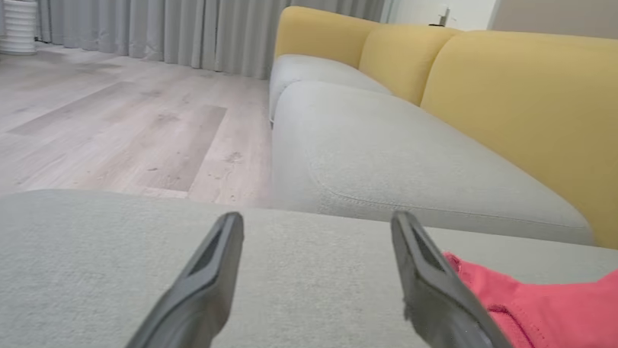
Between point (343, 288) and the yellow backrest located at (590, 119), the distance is 772 mm.
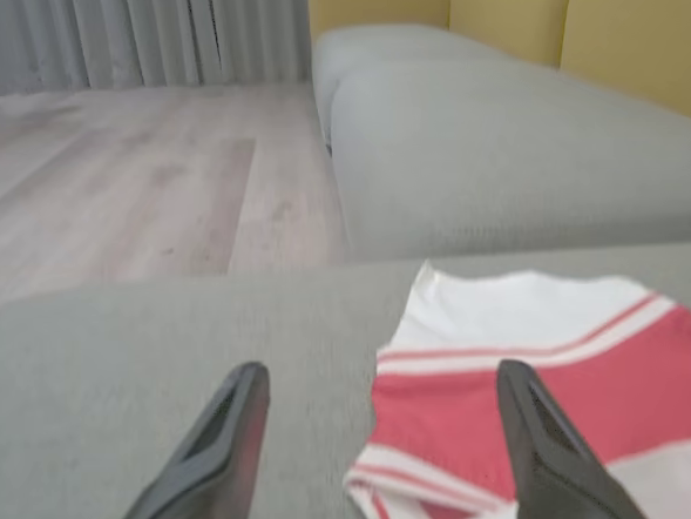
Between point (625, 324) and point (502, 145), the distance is 480 mm.
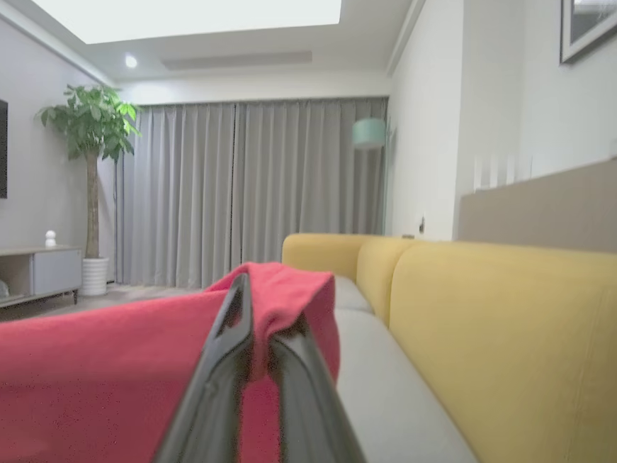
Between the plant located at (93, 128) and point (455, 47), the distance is 2752 mm.
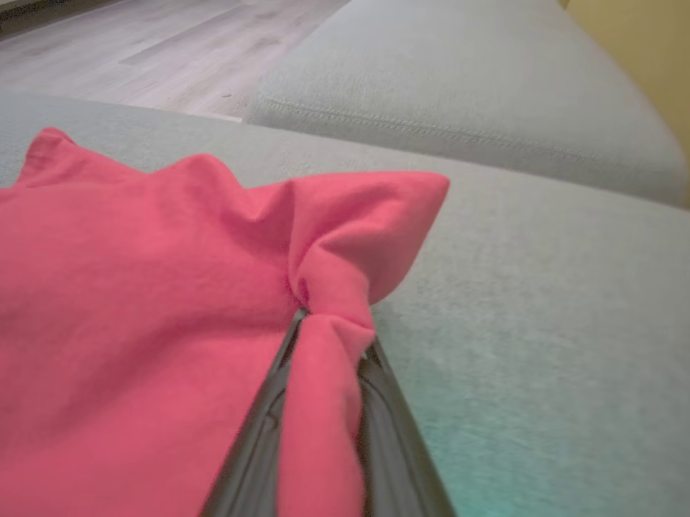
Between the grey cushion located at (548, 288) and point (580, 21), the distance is 1134 mm.
